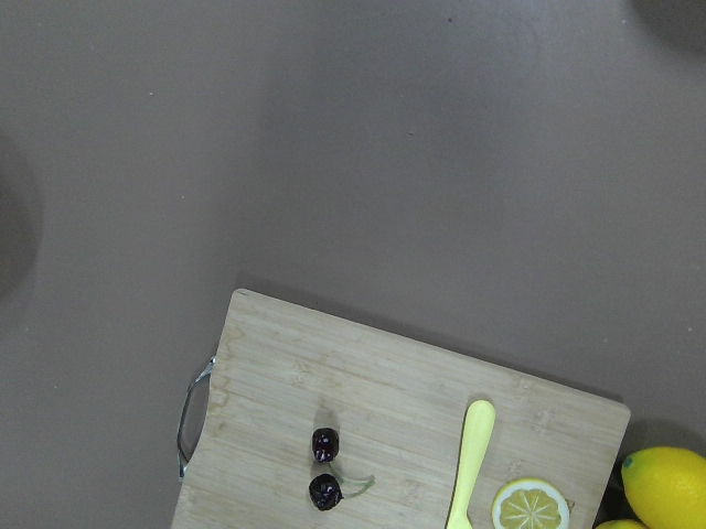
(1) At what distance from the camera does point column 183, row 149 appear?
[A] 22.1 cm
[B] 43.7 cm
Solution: [B]
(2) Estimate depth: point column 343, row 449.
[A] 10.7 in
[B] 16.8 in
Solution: [B]
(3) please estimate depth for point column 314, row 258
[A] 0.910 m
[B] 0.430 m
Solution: [B]
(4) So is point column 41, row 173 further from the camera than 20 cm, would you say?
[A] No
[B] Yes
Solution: [B]
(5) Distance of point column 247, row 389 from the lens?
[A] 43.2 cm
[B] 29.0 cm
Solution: [A]
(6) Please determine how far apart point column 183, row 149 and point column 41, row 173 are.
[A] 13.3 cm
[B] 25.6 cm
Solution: [A]
